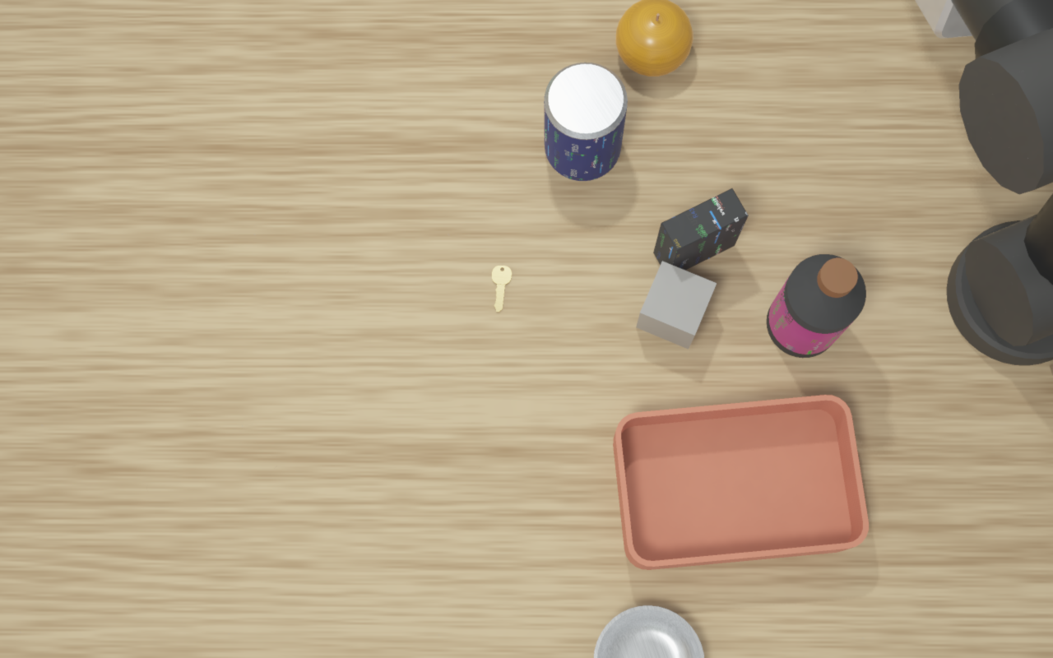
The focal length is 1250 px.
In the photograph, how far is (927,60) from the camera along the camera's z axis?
122.6 cm

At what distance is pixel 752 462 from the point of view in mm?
1127

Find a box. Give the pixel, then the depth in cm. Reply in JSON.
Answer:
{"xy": [701, 231], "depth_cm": 109.5}

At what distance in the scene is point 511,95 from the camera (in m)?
1.224

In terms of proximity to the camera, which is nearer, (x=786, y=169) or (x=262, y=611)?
(x=262, y=611)

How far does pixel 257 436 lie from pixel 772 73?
0.606 meters

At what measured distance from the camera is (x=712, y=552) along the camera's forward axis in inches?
43.62

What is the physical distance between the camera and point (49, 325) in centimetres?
117.4

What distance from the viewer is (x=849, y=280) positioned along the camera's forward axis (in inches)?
39.88

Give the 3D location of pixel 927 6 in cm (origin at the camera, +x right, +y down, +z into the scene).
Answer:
(31.8, -25.6, 98.8)

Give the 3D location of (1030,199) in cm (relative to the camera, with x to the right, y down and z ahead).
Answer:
(48.0, -12.3, 118.8)

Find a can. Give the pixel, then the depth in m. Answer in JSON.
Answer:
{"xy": [584, 121], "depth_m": 1.098}

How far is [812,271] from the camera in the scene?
41.06 inches

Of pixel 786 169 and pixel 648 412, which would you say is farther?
pixel 786 169

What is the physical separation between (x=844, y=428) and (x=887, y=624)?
0.174 metres

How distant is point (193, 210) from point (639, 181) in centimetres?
43.0

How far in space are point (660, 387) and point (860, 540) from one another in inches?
8.75

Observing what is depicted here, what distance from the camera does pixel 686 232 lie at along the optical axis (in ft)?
3.592

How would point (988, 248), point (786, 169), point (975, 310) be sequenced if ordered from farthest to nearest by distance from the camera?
point (786, 169)
point (975, 310)
point (988, 248)
